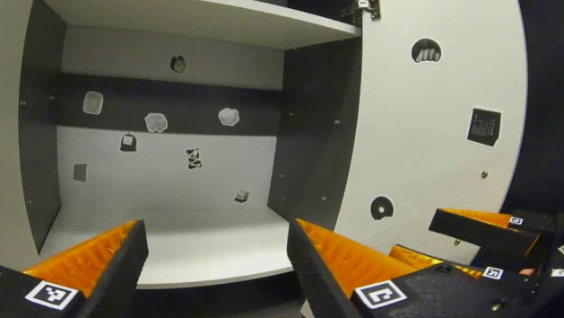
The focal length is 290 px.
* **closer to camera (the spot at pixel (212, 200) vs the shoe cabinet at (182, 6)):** shoe cabinet at (182, 6)
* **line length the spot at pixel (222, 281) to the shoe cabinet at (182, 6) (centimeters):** 44
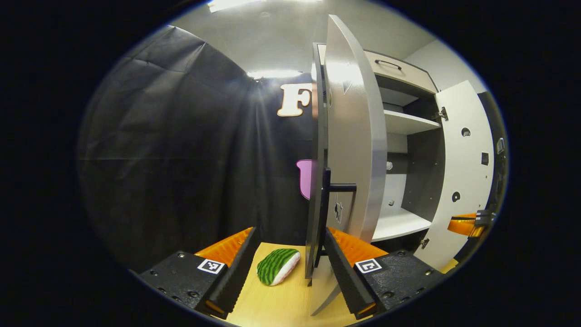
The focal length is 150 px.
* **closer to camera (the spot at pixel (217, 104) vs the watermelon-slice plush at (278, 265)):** watermelon-slice plush at (278, 265)
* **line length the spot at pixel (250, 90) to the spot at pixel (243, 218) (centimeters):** 96
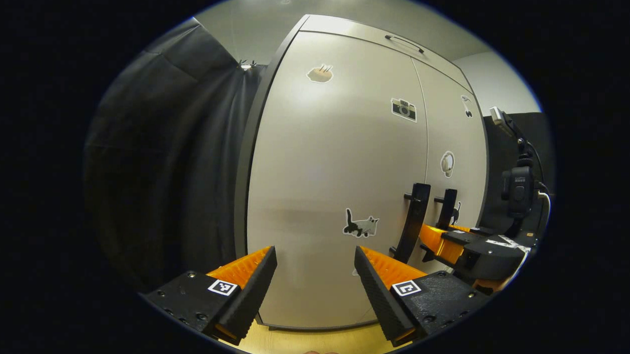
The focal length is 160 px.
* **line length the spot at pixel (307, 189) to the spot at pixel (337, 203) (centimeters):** 4
